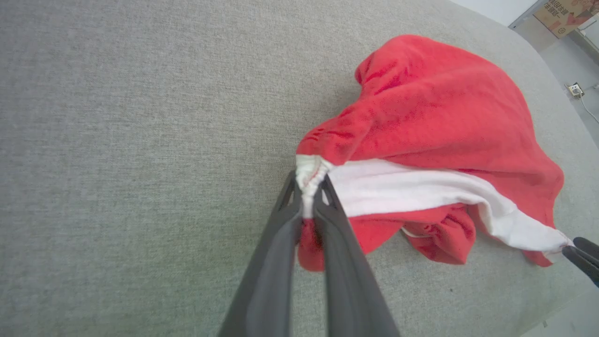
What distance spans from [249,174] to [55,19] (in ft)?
0.493

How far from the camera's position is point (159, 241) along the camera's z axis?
11.1 cm

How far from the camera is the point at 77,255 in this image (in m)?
0.098

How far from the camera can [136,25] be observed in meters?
0.143

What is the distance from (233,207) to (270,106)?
7.0 cm

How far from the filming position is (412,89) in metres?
0.116

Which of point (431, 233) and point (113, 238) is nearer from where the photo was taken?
point (113, 238)

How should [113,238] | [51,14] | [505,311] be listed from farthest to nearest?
[505,311] > [51,14] > [113,238]

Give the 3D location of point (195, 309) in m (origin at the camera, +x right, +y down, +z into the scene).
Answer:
(-0.051, 0.074, 0.109)

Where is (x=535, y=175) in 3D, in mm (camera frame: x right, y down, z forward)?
(184, 13, 168)

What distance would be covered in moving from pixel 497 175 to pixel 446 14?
283 millimetres

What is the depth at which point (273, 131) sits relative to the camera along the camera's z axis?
0.149 m

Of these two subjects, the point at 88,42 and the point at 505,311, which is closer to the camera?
the point at 88,42

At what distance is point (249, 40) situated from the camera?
0.168 metres

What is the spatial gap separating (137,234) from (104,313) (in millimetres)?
36

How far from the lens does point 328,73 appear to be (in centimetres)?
18.2

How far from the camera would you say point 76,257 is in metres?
0.098
